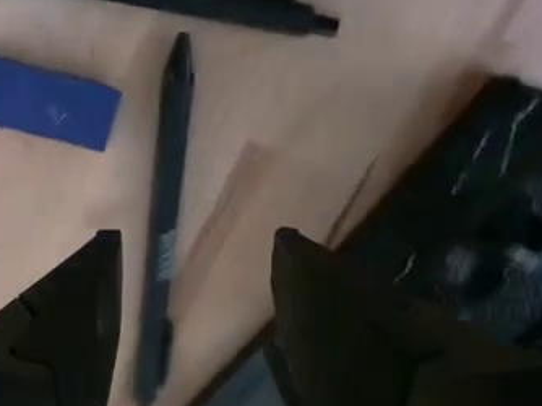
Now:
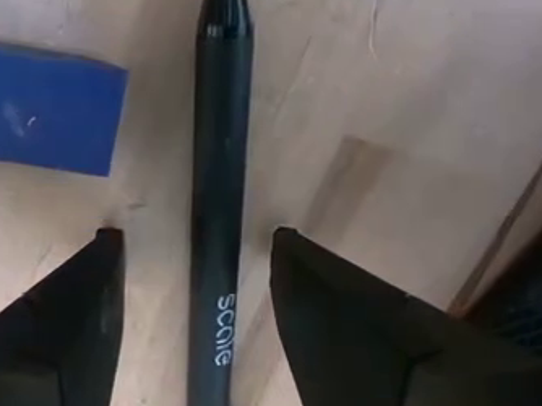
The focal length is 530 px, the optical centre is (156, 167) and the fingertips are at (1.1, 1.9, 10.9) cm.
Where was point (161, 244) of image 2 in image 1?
[132, 200]
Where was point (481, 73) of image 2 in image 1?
[330, 109]
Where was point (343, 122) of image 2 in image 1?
[247, 133]
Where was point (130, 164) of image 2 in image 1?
[117, 148]
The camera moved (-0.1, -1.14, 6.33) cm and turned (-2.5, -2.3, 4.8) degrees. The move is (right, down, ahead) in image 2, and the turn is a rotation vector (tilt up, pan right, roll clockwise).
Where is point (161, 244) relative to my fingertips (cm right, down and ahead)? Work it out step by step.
Match in image 1: (132, 200)
Lens distortion: small
Without the rotation = (132, 200) rotated by (2.5, 2.3, -4.8) degrees = (155, 178)
Parallax in y = 178 − 244 = -66 px
Pixels from centre = 178 − 167 = 11 px
Depth = (focal length × move down − pixels from centre × move ahead) ÷ parallax = (530 × (-1.14) − 11 × 6.33) ÷ (-66) = (-604.2 − 69.63) ÷ (-66) = -673.83 ÷ (-66) = 10.2 cm
Right of the camera = (x − centre x) × depth ÷ focal length = (161 − 156) × 10.2 ÷ 530 = 0.1 cm
Down from the camera = (y − centre y) × depth ÷ focal length = (244 − 167) × 10.2 ÷ 530 = 1.5 cm
Offset = (right, down, depth) − fingertips = (0.1, 1.5, 10.2) − (1.1, 1.9, 10.9) = (-1.0, -0.4, -0.7) cm
Would the fingertips close on that exact spot? yes
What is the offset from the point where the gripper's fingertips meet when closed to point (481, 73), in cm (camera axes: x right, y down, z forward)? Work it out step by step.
Match in image 1: (330, 109)
Lens distortion: small
Without the rotation = (330, 109) rotated by (2.5, 2.3, -4.8) degrees = (348, 69)
Parallax in x = 348 − 481 = -133 px
Pixels from centre = 348 − 156 = 192 px
Depth = (focal length × move right − pixels from centre × move ahead) ÷ parallax = (530 × (-0.1) − 192 × 6.33) ÷ (-133) = (-53 − 1215.36) ÷ (-133) = -1268.36 ÷ (-133) = 9.5 cm
Right of the camera = (x − centre x) × depth ÷ focal length = (481 − 156) × 9.5 ÷ 530 = 5.8 cm
Down from the camera = (y − centre y) × depth ÷ focal length = (73 − 167) × 9.5 ÷ 530 = -1.7 cm
Offset = (right, down, depth) − fingertips = (5.8, -1.7, 9.5) − (1.1, 1.9, 10.9) = (4.7, -3.6, -1.4) cm
Would the fingertips close on that exact spot? no
